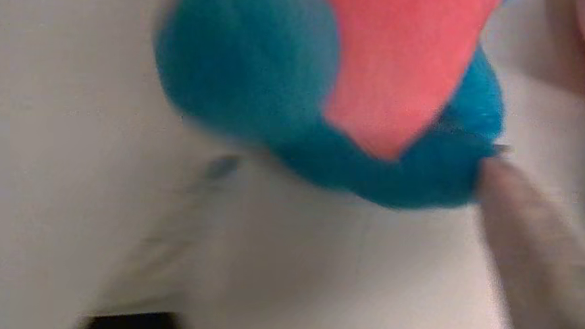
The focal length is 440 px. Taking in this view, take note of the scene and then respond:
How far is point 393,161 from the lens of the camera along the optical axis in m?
0.145

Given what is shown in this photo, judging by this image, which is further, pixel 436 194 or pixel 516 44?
pixel 516 44

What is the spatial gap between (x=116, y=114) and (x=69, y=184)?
3.0 cm

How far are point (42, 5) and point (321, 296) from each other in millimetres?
148

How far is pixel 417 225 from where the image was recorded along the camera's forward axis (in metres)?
0.172

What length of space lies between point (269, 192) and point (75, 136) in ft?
0.233

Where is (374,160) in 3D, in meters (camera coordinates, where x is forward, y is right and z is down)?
(0.145, 0.028, -0.001)

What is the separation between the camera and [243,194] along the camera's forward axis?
0.165 metres

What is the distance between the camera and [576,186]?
7.43 inches

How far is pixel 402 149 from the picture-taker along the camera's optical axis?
0.144 metres

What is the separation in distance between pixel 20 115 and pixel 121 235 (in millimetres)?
56

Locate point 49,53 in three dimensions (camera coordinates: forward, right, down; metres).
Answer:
(0.165, -0.087, -0.040)

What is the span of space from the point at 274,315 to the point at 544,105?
0.152 meters

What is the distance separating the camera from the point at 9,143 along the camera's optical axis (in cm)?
15.5

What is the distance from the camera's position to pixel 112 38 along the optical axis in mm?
170

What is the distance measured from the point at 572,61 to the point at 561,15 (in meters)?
0.025

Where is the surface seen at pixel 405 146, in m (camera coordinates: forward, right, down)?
(0.144, 0.038, -0.006)

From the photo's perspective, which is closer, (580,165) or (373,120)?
(373,120)

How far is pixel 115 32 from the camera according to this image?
0.562 ft

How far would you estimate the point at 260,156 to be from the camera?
170 millimetres
